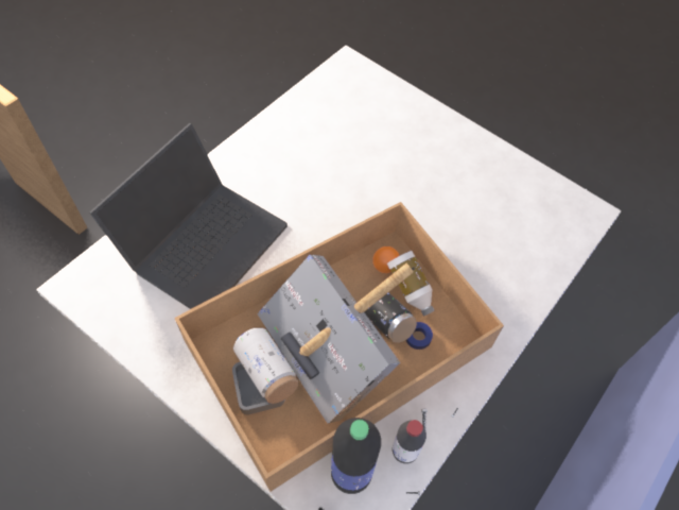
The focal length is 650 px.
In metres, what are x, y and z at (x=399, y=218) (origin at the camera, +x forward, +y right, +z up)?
(1.627, 0.152, 0.093)

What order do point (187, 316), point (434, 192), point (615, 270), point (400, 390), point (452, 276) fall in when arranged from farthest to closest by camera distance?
point (615, 270), point (434, 192), point (452, 276), point (187, 316), point (400, 390)

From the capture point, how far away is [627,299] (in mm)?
2411

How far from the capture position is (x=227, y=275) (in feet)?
5.223

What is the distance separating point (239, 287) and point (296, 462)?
15.88 inches

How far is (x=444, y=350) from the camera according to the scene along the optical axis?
4.959ft

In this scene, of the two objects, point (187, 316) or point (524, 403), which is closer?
point (187, 316)

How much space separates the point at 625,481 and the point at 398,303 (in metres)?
0.592

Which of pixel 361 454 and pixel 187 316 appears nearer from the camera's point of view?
pixel 361 454

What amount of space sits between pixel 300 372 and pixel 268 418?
119 millimetres

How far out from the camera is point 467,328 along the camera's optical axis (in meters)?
1.542

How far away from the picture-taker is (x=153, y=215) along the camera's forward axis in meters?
1.584

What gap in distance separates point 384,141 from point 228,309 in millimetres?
686

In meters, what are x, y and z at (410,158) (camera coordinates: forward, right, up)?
(1.820, 0.200, 0.272)

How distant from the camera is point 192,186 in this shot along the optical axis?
165.6 centimetres

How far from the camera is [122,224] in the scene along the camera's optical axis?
1.522 meters

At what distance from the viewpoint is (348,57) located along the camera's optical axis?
2.028 metres
